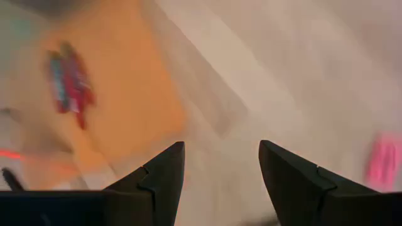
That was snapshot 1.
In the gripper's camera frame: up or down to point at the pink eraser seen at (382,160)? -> Down
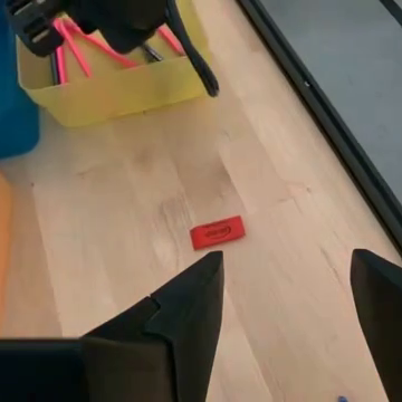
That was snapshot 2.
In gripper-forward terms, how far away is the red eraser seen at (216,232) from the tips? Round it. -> Approximately 21 centimetres
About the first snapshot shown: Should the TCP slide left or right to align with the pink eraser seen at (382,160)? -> Right
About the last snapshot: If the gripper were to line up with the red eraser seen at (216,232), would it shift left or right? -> Left
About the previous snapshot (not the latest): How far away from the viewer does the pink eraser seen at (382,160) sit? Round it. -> Approximately 21 centimetres
